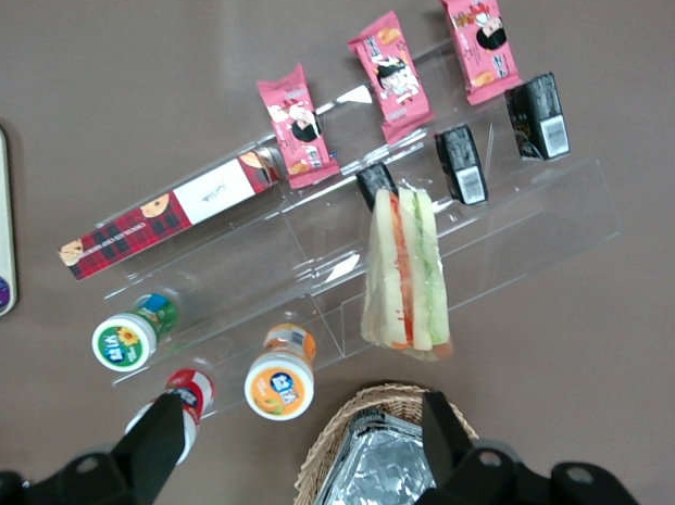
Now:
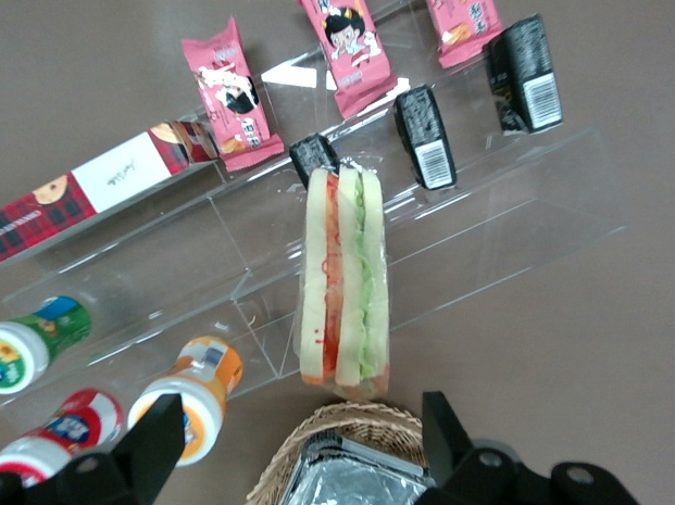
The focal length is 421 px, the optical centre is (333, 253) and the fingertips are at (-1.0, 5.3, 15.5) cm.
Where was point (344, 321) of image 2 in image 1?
[416, 304]
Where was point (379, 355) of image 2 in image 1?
[444, 329]
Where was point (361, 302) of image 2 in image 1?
[427, 290]
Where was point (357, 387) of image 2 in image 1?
[430, 352]
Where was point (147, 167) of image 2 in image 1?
[235, 187]
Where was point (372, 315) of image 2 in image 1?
[435, 300]
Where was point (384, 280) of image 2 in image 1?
[441, 274]
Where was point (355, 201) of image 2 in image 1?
[414, 214]
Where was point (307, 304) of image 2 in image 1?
[388, 292]
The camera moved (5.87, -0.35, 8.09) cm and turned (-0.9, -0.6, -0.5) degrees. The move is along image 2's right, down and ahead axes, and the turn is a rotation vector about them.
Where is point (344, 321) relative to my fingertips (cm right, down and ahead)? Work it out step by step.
In image 1: (416, 304)
Lens distortion: small
Without the rotation = (416, 304) rotated by (0.9, 0.6, 0.5) degrees = (420, 298)
Shift in x = 420 - 344 = 76 px
Pixels from centre = 420 - 333 = 87 px
Depth = (focal length * move right - pixels from centre * move ahead) / shift = (421 * 5.87 - 87 * 8.09) / 76 = (2471.27 - 703.83) / 76 = 1767.44 / 76 = 23.3 cm
Right of the camera = (x - centre x) * depth / focal length = (344 - 333) * 23.3 / 421 = 0.6 cm
Down from the camera = (y - centre y) * depth / focal length = (321 - 253) * 23.3 / 421 = 3.8 cm
From the fingertips = (right, down, depth) - fingertips = (0.6, 3.8, 23.3) - (-1.0, 5.3, 15.5) = (1.6, -1.5, 7.8) cm
Is that point where the fingertips would close? no
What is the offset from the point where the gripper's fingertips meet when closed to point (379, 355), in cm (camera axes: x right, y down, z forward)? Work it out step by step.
In image 1: (444, 329)
Lens distortion: small
Without the rotation = (444, 329) rotated by (0.9, 0.6, 0.5) degrees = (448, 323)
Shift in x = 448 - 379 = 69 px
Pixels from centre = 448 - 333 = 115 px
Depth = (focal length * move right - pixels from centre * move ahead) / shift = (421 * 5.87 - 115 * 8.09) / 69 = (2471.27 - 930.35) / 69 = 1540.92 / 69 = 22.3 cm
Right of the camera = (x - centre x) * depth / focal length = (379 - 333) * 22.3 / 421 = 2.4 cm
Down from the camera = (y - centre y) * depth / focal length = (355 - 253) * 22.3 / 421 = 5.4 cm
From the fingertips = (right, down, depth) - fingertips = (2.4, 5.4, 22.3) - (-1.0, 5.3, 15.5) = (3.4, 0.1, 6.8) cm
Is that point where the fingertips would close? no
